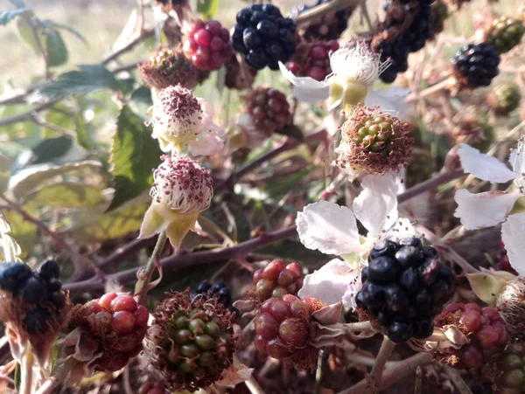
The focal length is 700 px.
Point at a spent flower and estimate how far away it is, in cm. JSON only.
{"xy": [177, 198], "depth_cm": 13.6}
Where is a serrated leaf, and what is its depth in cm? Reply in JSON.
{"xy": [132, 157], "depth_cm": 17.2}
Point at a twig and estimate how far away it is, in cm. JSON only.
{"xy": [186, 259], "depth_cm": 15.9}
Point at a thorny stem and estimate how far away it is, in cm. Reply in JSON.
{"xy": [150, 269], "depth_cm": 13.3}
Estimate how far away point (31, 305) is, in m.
0.113
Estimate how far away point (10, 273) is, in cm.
11.2
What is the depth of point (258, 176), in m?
0.225
